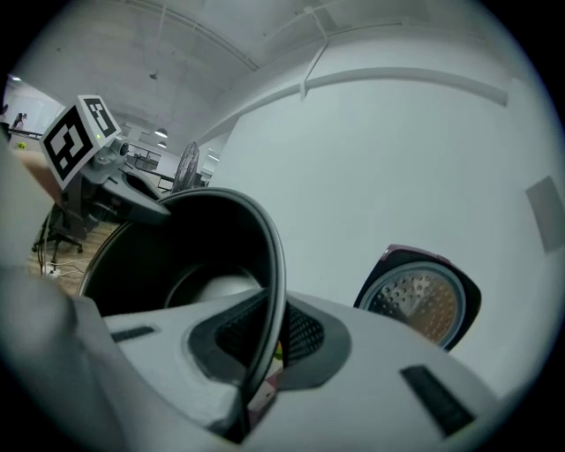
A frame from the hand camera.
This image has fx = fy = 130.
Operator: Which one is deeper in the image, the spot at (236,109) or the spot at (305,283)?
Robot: the spot at (236,109)
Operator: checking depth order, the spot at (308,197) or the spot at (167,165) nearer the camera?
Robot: the spot at (308,197)
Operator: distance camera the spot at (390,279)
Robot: around 0.200 meters
